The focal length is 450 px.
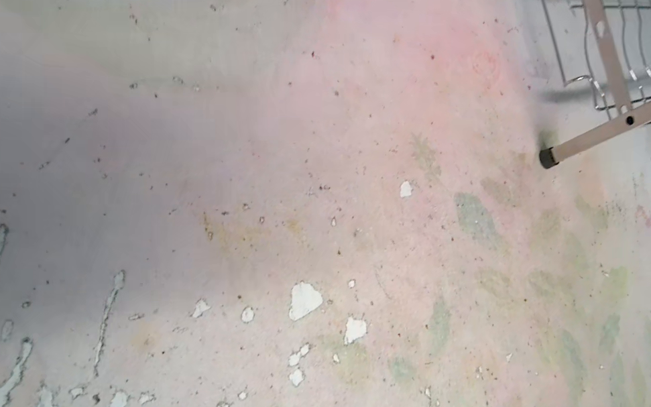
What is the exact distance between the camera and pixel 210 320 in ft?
0.75

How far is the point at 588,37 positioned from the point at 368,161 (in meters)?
0.32

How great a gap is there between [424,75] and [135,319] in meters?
0.23

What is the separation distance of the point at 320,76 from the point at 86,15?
12.0cm

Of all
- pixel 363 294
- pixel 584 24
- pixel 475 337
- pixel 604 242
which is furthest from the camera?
pixel 584 24

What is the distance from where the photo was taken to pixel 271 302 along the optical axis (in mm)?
244

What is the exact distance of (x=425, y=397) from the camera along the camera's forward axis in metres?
0.27

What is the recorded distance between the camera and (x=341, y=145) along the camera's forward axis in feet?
0.92

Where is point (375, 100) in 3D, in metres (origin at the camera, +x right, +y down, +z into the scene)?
(0.035, -0.063, 0.299)

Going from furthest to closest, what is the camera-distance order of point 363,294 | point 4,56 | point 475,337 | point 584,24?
point 584,24, point 475,337, point 363,294, point 4,56

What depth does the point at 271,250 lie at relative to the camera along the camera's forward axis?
9.82 inches

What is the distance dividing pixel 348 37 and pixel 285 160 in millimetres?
95

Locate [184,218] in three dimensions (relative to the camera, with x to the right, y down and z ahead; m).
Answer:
(-0.066, 0.007, 0.235)

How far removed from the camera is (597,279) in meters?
0.37

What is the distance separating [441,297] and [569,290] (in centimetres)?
13.9

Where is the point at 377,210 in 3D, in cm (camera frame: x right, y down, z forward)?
(3.4, 0.5, 28.3)

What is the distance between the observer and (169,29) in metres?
0.25

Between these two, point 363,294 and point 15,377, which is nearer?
point 15,377

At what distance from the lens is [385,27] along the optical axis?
31.6 cm

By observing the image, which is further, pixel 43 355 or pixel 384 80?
pixel 384 80

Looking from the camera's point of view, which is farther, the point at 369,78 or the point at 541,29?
the point at 541,29

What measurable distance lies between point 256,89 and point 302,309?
11.8cm

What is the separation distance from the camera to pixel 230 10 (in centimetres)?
26.7
